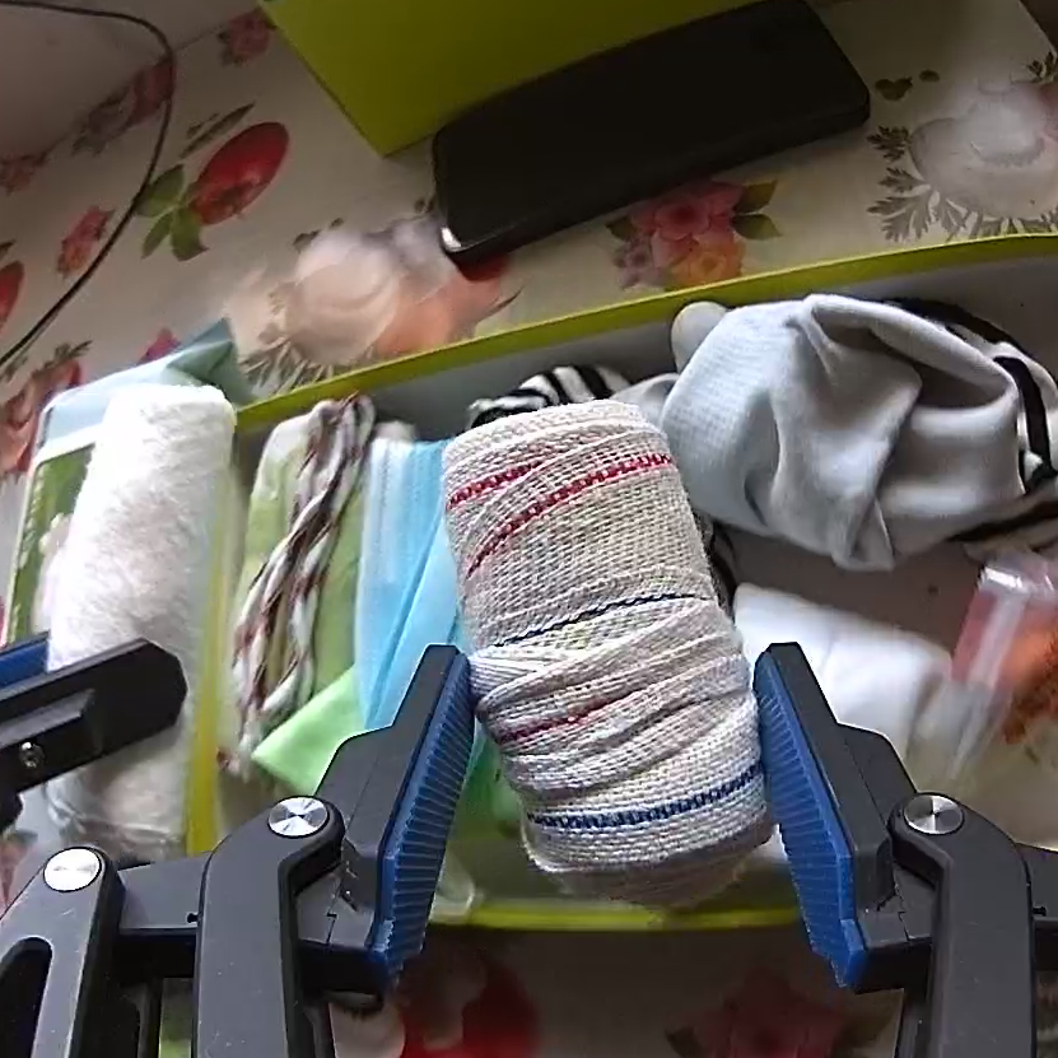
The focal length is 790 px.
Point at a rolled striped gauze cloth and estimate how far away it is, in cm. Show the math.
Location: (596, 618)
Edge pixels: (473, 674), (733, 627)
Apparent size = sqrt((733 - 473)**2 + (674 - 627)**2) = 264 px
Actual size ~ 4.0 cm
Distance from the camera = focal length * actual size / apparent size = 790 * 4.0 / 264 = 12.0 cm
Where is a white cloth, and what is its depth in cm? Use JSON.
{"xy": [863, 681], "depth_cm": 14.6}
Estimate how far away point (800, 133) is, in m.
0.246
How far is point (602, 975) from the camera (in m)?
0.180
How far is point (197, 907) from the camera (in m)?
0.062
